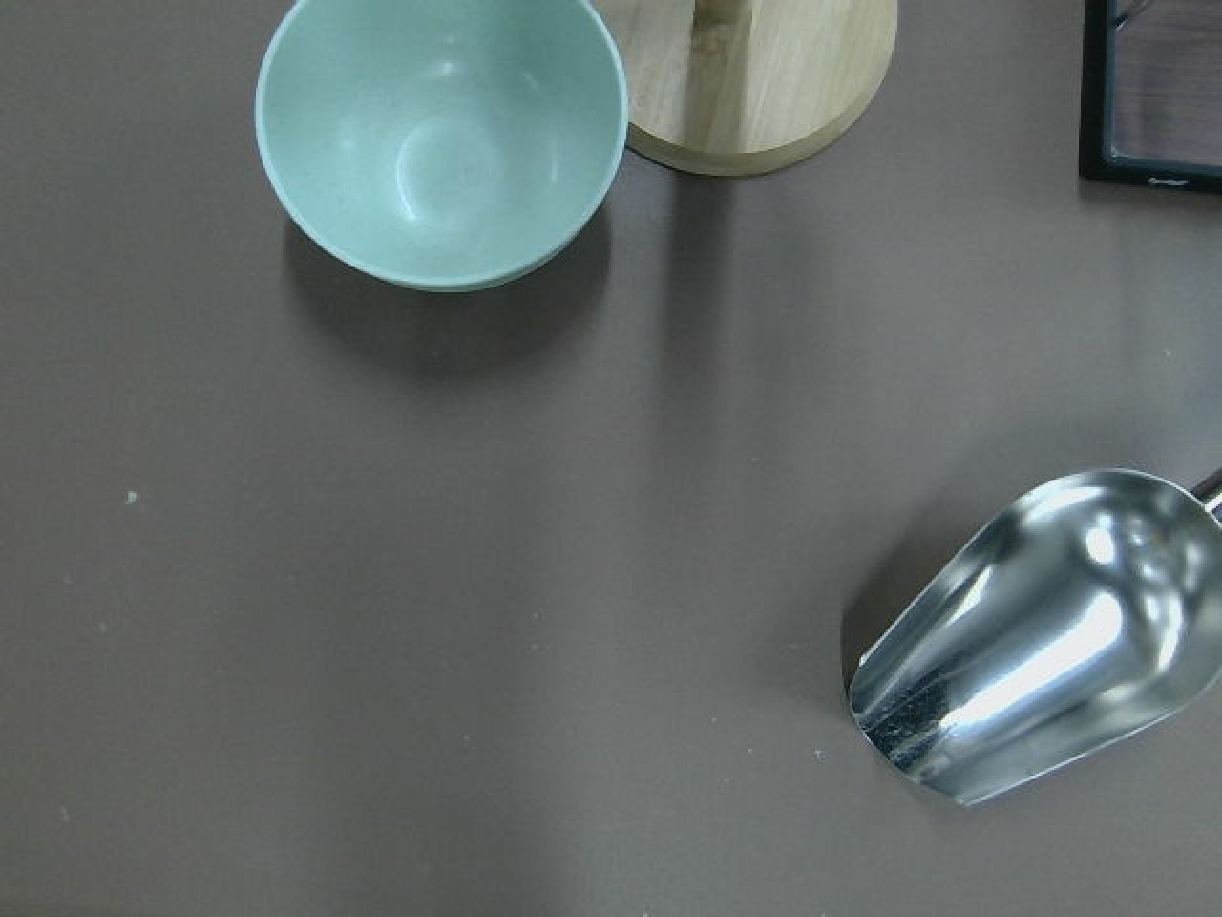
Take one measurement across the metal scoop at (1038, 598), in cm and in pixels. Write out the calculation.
Real size ≈ 9.4 cm
Opposite edges: (1000, 512), (1104, 744)
Size in pixels = √((1104 − 1000)² + (744 − 512)²) = 254 px
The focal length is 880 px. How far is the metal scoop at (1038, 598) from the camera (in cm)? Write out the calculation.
Distance from the camera = focal length × real size ÷ size in pixels = 880 × 9.4 ÷ 254 = 32.6 cm
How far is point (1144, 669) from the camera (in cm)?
32.7
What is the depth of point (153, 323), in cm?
36.4
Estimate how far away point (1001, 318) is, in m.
0.373
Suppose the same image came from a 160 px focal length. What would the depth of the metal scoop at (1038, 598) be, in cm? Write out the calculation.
Distance from the camera = focal length × real size ÷ size in pixels = 160 × 9.4 ÷ 254 = 5.9 cm
